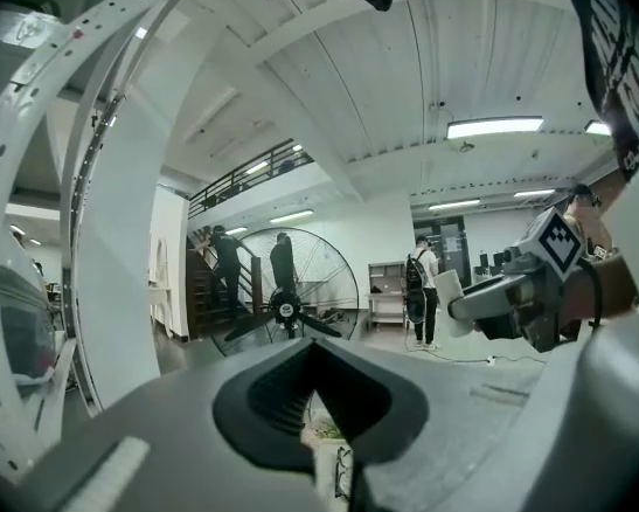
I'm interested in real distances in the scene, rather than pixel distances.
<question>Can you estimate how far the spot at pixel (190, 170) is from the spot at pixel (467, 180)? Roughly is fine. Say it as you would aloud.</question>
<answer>twenty-five feet</answer>
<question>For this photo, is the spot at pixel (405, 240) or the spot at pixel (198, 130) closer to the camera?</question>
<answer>the spot at pixel (405, 240)</answer>
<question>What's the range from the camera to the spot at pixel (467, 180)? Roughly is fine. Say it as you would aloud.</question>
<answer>ten feet</answer>
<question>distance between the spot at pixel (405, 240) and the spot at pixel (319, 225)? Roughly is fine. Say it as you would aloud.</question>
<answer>six feet</answer>
